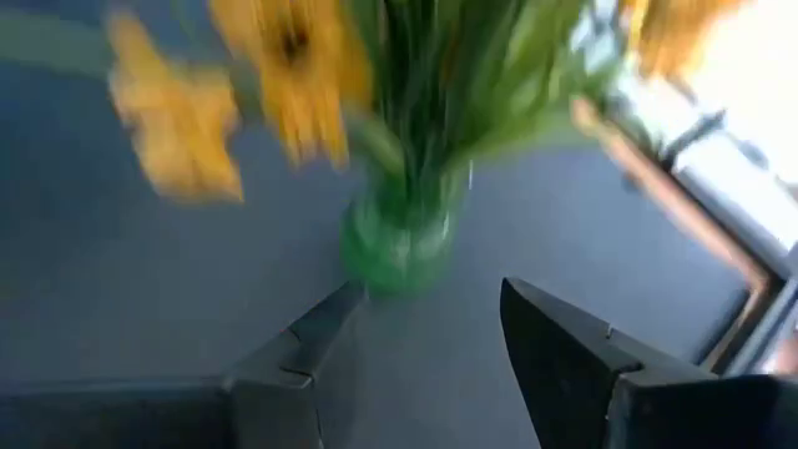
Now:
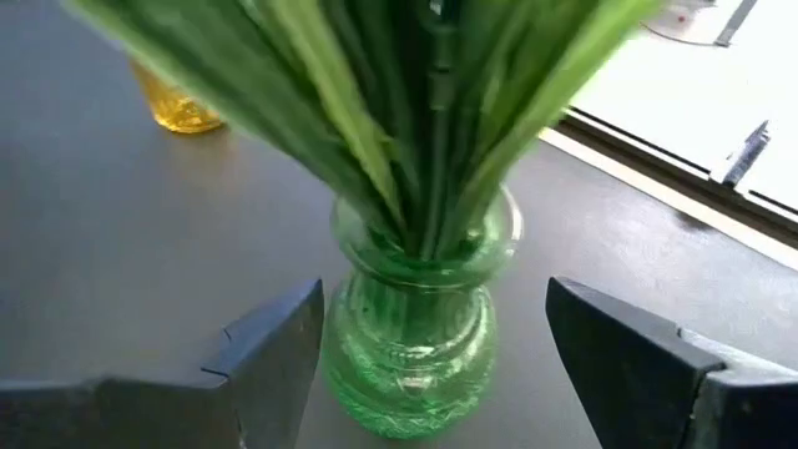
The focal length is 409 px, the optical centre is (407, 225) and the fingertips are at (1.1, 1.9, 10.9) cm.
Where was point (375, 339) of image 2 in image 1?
[376, 227]
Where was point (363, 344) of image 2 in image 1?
[368, 231]
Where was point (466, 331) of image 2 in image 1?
[435, 227]
